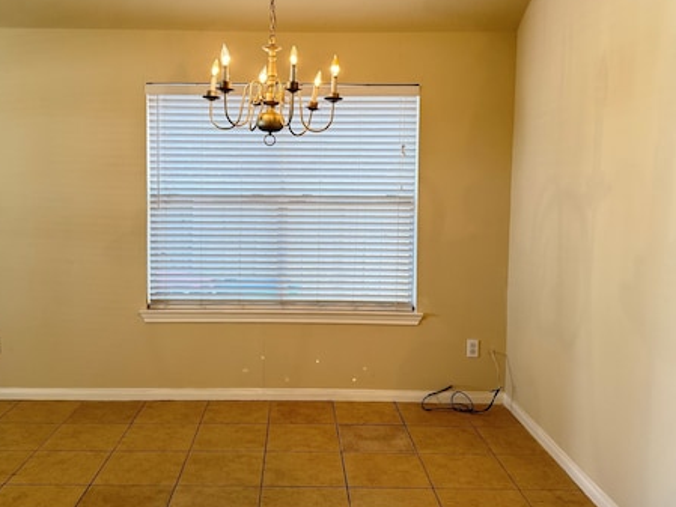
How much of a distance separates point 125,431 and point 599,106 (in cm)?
305

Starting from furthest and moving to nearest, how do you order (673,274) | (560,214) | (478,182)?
(478,182), (560,214), (673,274)

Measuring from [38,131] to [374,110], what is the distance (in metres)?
2.23

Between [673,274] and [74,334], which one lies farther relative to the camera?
[74,334]

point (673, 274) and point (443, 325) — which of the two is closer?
point (673, 274)

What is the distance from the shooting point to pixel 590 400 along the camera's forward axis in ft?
7.73

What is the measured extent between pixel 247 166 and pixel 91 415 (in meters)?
1.89

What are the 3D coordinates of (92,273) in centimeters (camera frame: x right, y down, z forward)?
(-165, 13, 297)

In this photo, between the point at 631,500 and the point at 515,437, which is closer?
the point at 631,500

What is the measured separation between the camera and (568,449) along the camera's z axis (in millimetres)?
2573

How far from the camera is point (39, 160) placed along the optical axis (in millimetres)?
2831

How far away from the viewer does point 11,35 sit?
2706 mm

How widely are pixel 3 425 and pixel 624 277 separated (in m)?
3.42

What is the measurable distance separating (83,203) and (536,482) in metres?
3.05

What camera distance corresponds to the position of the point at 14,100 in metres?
2.76

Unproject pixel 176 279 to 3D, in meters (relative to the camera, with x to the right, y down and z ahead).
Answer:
(-1.11, 0.17, 3.08)

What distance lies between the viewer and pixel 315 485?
2313 millimetres

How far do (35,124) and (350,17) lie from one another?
216 cm

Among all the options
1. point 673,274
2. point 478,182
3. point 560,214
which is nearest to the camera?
point 673,274

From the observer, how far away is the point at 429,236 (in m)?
3.16

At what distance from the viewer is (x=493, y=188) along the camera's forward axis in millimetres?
3148

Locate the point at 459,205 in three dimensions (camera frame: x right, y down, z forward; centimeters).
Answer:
(79, -33, 314)

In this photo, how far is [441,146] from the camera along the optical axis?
3.09 m
